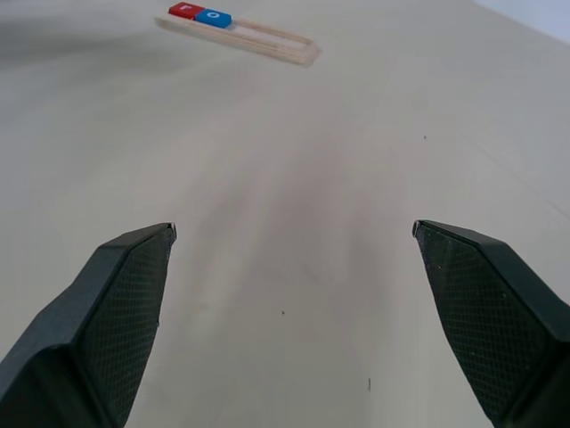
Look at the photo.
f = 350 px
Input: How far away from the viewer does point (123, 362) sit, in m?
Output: 0.069 m.
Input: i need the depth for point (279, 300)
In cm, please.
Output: 16.0 cm.
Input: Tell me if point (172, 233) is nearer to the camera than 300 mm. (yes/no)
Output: Yes.
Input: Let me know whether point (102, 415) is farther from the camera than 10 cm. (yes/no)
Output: No.
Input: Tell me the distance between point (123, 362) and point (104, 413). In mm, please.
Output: 9 mm.
